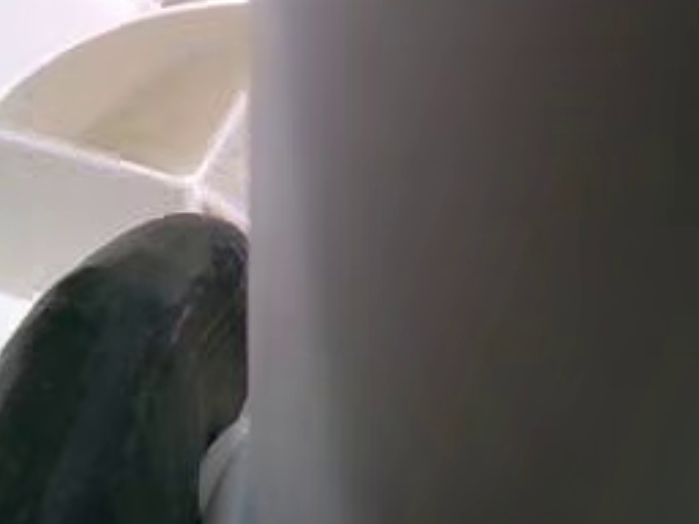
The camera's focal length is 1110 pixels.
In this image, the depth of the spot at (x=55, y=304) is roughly 7 cm.
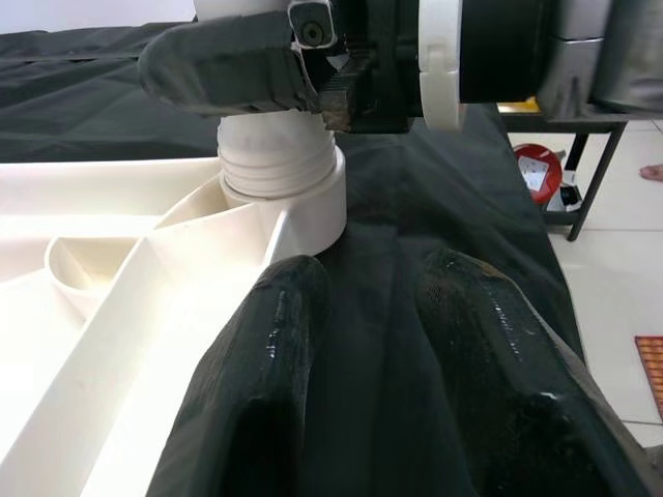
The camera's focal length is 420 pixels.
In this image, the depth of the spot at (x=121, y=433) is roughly 14 cm.
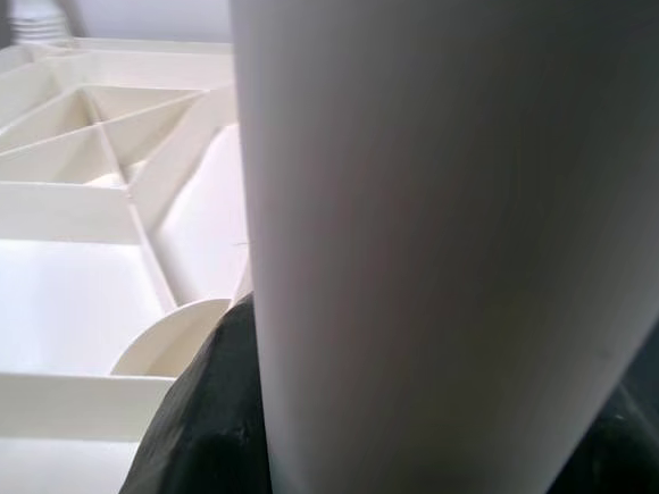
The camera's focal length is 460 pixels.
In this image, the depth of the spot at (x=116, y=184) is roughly 28 cm.
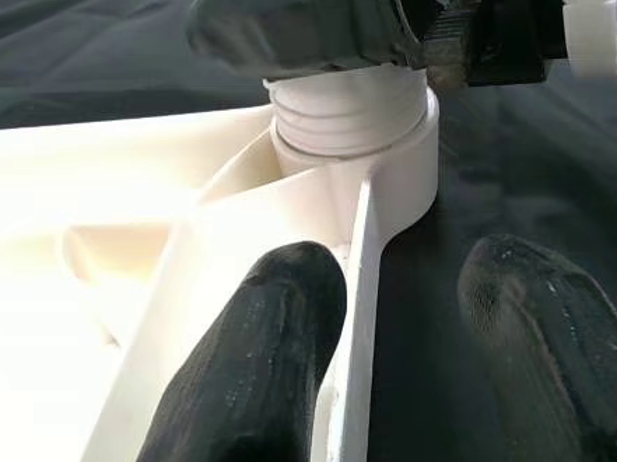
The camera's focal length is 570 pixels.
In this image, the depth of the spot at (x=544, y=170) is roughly 21 cm.
